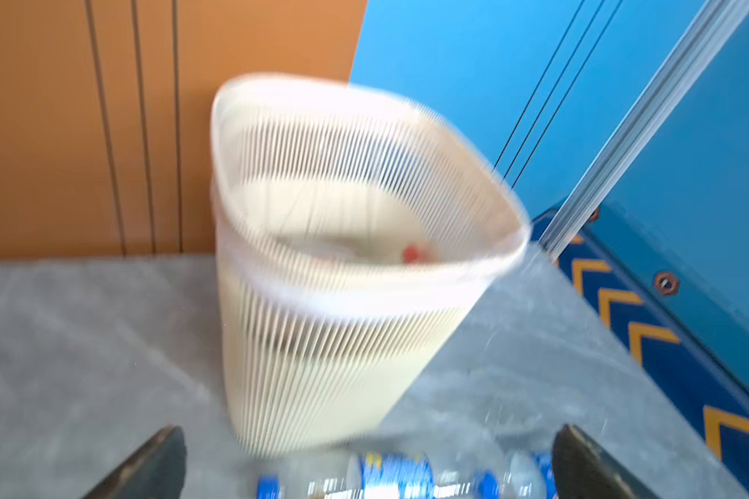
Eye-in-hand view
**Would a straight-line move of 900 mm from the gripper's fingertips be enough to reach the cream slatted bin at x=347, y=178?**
Yes

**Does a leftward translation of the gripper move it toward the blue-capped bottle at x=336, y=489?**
Yes

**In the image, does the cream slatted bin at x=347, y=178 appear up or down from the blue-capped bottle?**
Up

